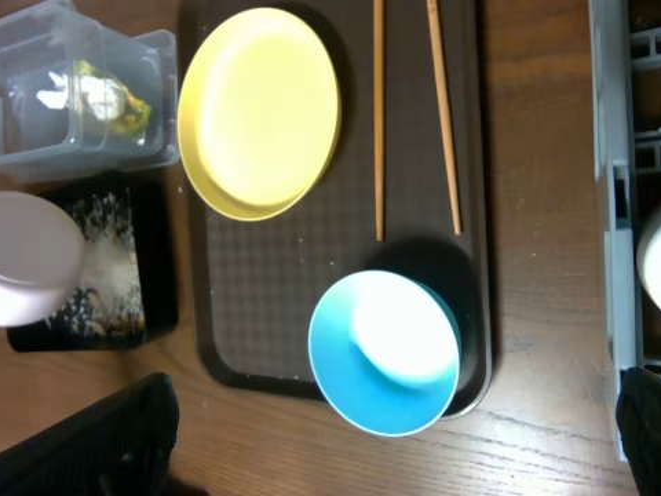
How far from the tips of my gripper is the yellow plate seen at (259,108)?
From the end effector fingertips to the yellow plate it is 14.6 in.

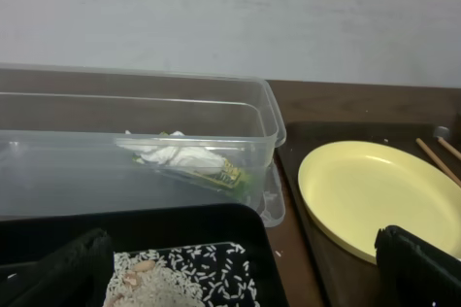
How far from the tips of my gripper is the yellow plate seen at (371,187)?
From the end effector fingertips to the yellow plate it is 12.1 in.

